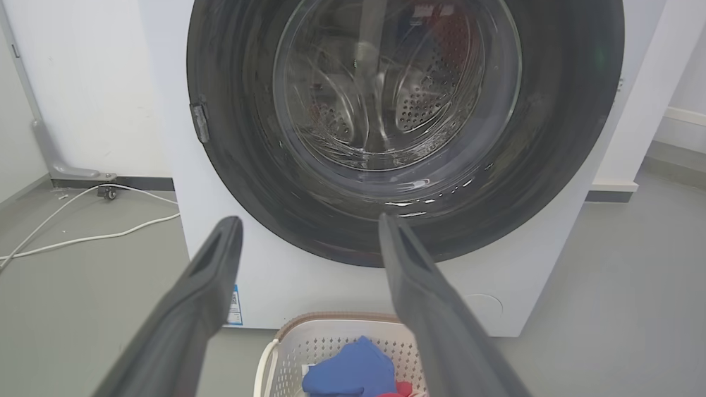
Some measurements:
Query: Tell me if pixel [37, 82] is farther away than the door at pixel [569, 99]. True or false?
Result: true
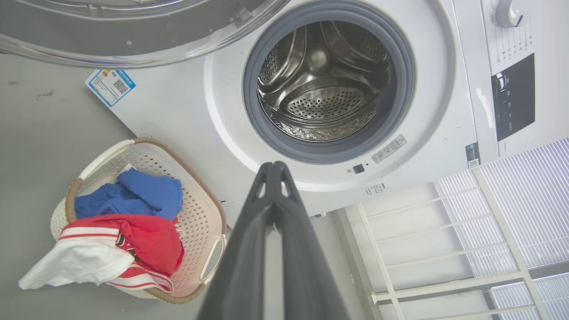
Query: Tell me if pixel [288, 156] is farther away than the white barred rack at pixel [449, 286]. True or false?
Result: false
